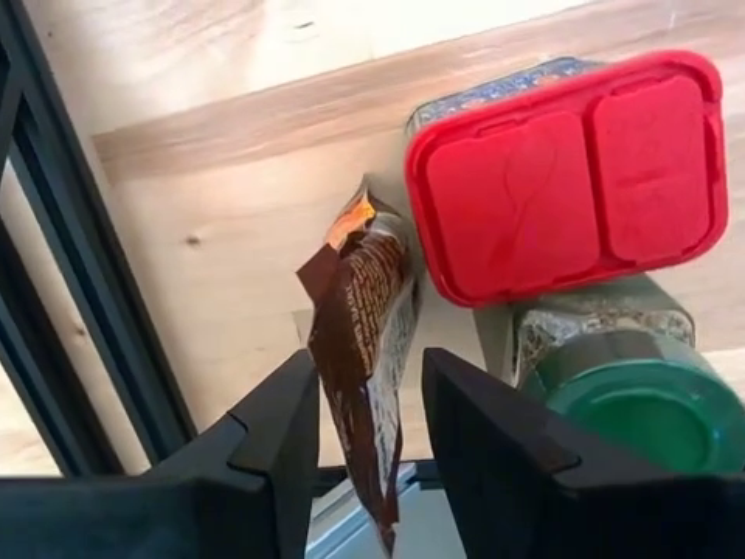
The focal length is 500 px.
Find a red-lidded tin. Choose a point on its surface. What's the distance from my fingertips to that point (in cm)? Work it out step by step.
Where the fingertips would meet: pixel (364, 372), depth ≈ 11.0 cm
Red-lidded tin: pixel (567, 184), depth ≈ 11.0 cm
Forward = object depth − fingertip depth = 11.0 − 11.0 = 0.0 cm
Right of the fingertips ≈ 4.5 cm
Down from the fingertips ≈ -4.1 cm
Straight-line distance = √(forward² + right² + down²) = √(0.0² + 4.5² + (-4.1)²) = 6.1 cm
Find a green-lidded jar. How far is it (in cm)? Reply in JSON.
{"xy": [595, 351], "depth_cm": 10.9}
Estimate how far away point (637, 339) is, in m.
0.11
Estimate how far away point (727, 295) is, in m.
0.19
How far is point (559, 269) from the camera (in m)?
0.12
